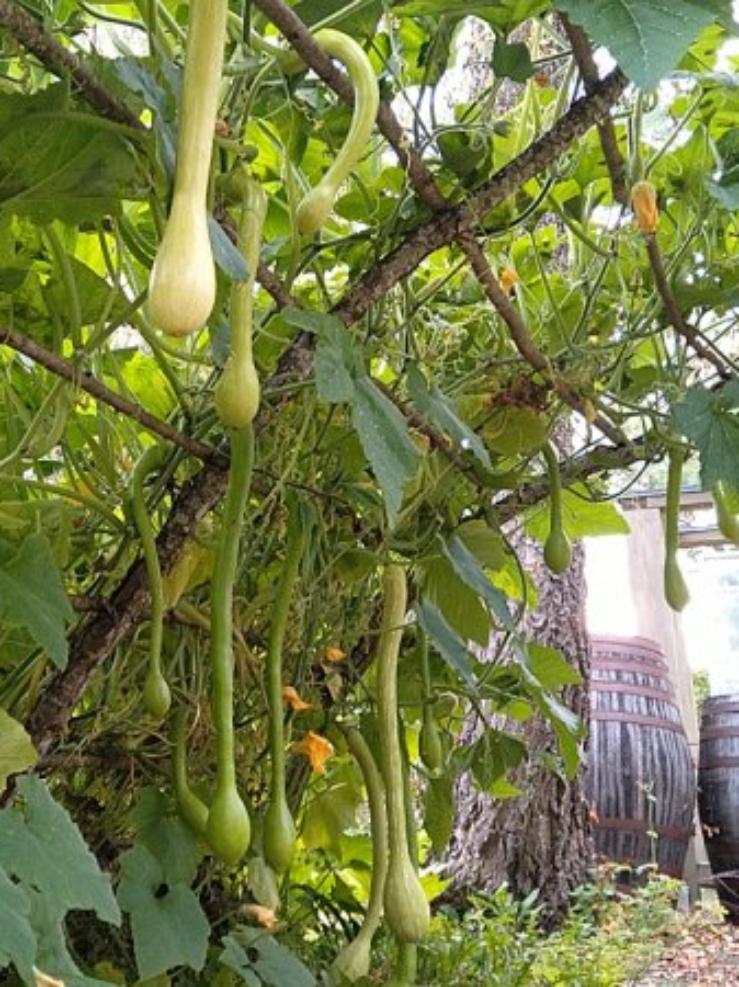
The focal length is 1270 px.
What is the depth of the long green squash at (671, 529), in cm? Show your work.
Edges: (674, 448), (676, 611)
Actual size ~ 15.5 cm
Apparent size = sqrt((676 - 674)**2 + (611 - 448)**2) = 163 px
Distance = focal length * actual size / apparent size = 1270 * 15.5 / 163 = 120.8 cm
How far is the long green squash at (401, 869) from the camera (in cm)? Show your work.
Edges: (385, 568), (411, 945)
Actual size ~ 32.7 cm
Apparent size = sqrt((411 - 385)**2 + (945 - 568)**2) = 378 px
Distance = focal length * actual size / apparent size = 1270 * 32.7 / 378 = 109.9 cm
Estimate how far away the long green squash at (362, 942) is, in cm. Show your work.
Edges: (359, 731), (347, 982)
Actual size ~ 22.2 cm
Apparent size = sqrt((359 - 347)**2 + (982 - 731)**2) = 251 px
Distance = focal length * actual size / apparent size = 1270 * 22.2 / 251 = 112.3 cm
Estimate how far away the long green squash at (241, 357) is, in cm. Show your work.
Edges: (246, 181), (237, 429)
Actual size ~ 12.3 cm
Apparent size = sqrt((246 - 237)**2 + (429 - 181)**2) = 248 px
Distance = focal length * actual size / apparent size = 1270 * 12.3 / 248 = 63.0 cm
